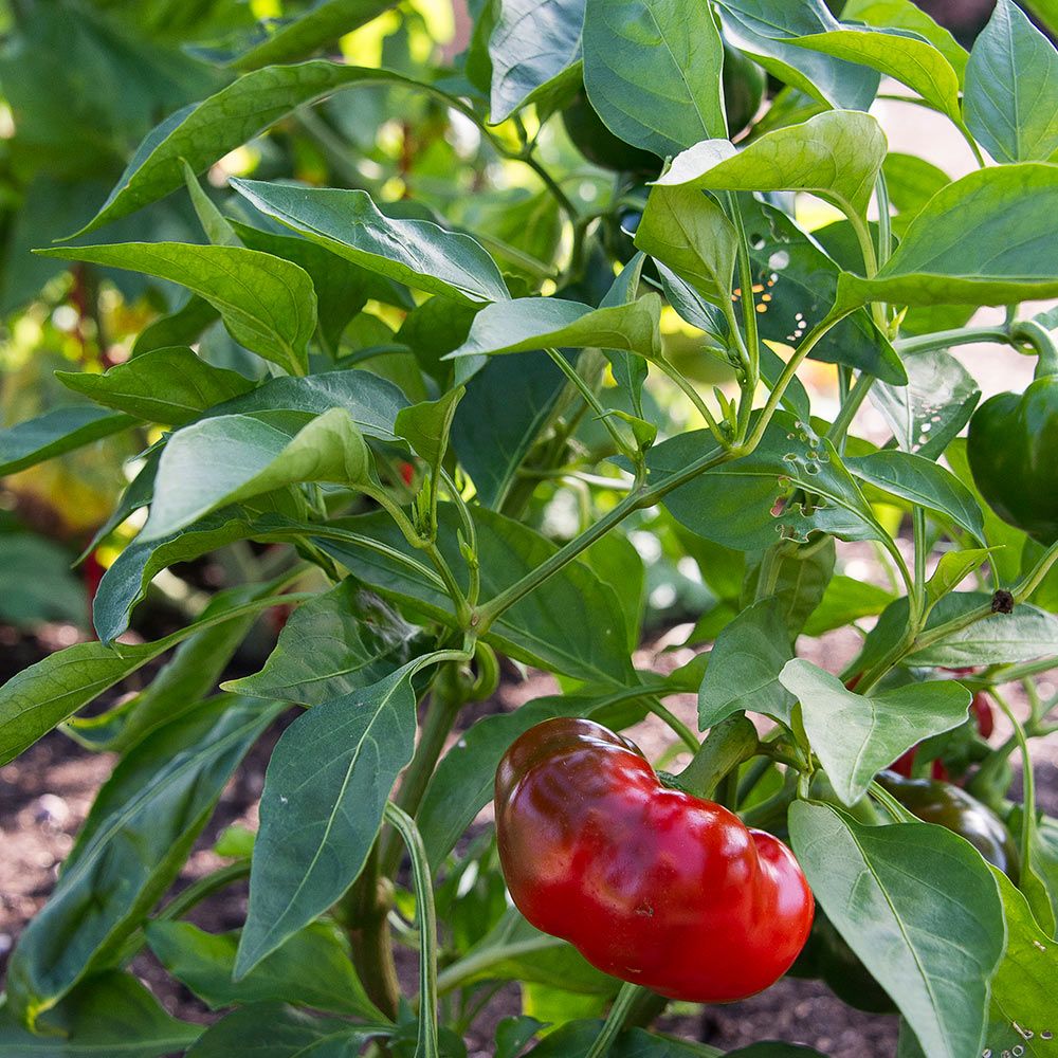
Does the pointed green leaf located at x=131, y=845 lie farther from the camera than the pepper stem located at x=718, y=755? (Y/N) Y
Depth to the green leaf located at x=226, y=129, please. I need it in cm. approximately 52.3 cm
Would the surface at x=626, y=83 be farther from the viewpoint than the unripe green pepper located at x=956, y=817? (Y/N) N
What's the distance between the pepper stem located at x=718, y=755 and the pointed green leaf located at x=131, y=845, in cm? approximately 21.6 cm
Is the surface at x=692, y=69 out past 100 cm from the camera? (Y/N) N
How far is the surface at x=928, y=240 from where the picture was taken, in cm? approximately 43.1 cm
